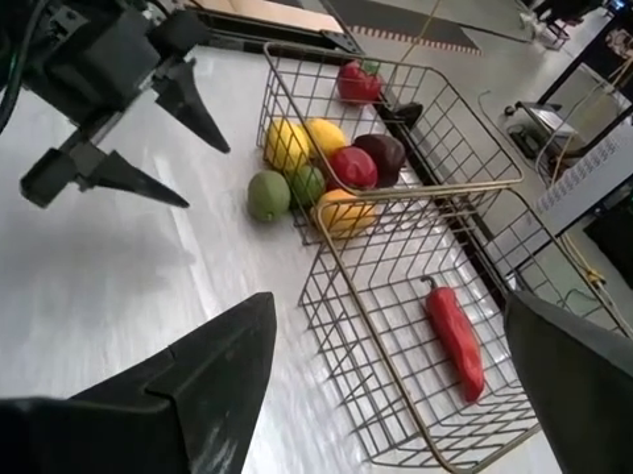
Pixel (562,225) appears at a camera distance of 1591 mm.
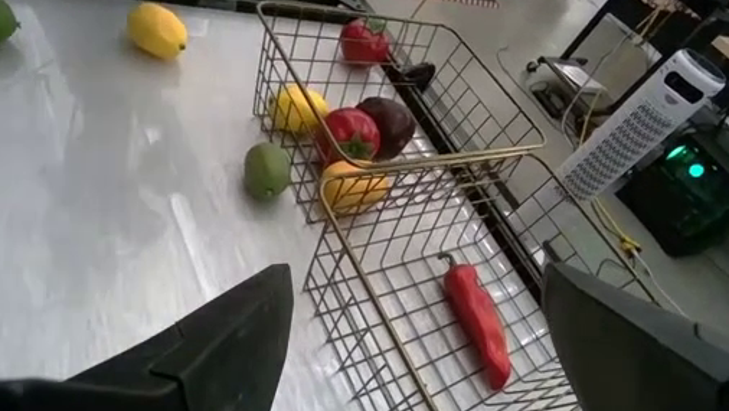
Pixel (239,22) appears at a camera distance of 659 mm.
